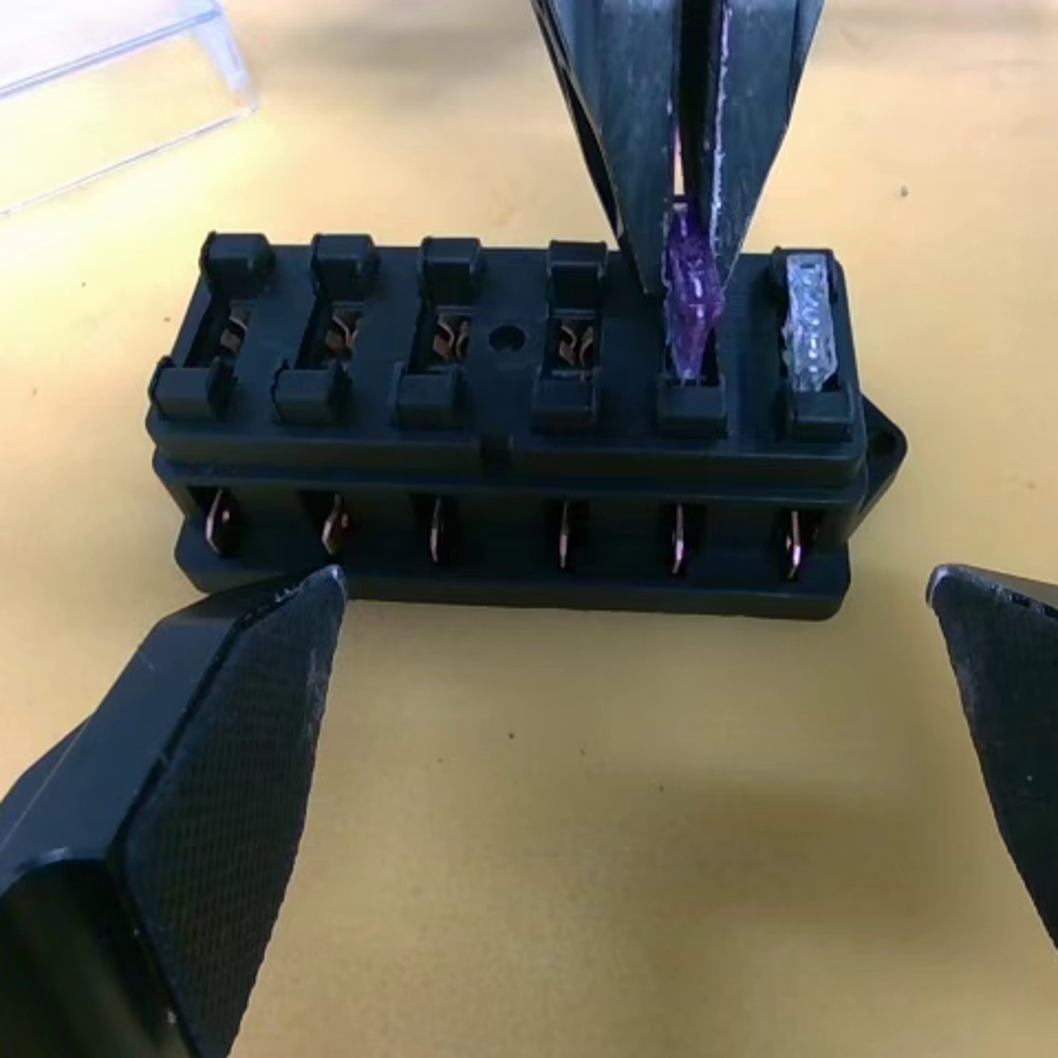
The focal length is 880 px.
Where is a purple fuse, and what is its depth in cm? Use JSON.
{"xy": [691, 274], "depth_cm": 10.0}
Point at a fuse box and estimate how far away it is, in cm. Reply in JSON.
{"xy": [512, 433], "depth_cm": 10.4}
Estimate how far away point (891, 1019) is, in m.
0.09
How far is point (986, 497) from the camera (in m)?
0.13
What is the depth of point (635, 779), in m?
0.11
